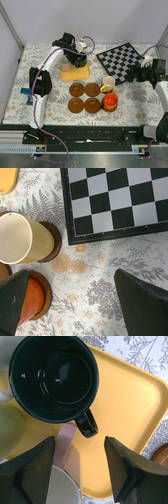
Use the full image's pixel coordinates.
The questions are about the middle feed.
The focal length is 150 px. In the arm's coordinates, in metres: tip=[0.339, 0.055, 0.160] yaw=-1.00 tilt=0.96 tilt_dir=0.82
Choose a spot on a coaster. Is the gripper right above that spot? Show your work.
Coaster: pixel (58, 244)
Going straight down, the gripper lands at: (99, 266)
Gap right in the picture ≈ -0.085 m
Gap up in the picture ≈ 0.046 m
Picture right, in the arm's axes = (cos(yaw), sin(yaw)) = (cos(-1.00), sin(-1.00)) = (0.540, -0.841)
Picture up, in the arm's axes = (-sin(yaw), cos(yaw)) = (0.841, 0.540)
Move = gap right × picture right + gap up × picture up = -0.085 × (0.540, -0.841) + 0.046 × (0.841, 0.540) = (-0.007, 0.096) m
Target = tip + move = (0.339, 0.055) + (-0.007, 0.096) = (0.332, 0.151) m
Distance to move = √((-0.007)² + 0.096²) = 0.096 m
Lined up (within 0.02 m)? 0.096 ≥ 0.02, so no
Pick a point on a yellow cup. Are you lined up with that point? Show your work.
Yellow cup: pixel (17, 237)
Going straight down, the gripper lands at: (99, 266)
Gap right in the picture ≈ -0.132 m
Gap up in the picture ≈ 0.053 m
Picture right, in the arm's axes = (cos(yaw), sin(yaw)) = (cos(-1.00), sin(-1.00)) = (0.540, -0.841)
Picture up, in the arm's axes = (-sin(yaw), cos(yaw)) = (0.841, 0.540)
Move = gap right × picture right + gap up × picture up = -0.132 × (0.540, -0.841) + 0.053 × (0.841, 0.540) = (-0.027, 0.140) m
Target = tip + move = (0.339, 0.055) + (-0.027, 0.140) = (0.312, 0.195) m
Distance to move = √((-0.027)² + 0.140²) = 0.143 m
Lined up (within 0.02 m)? 0.143 ≥ 0.02, so no
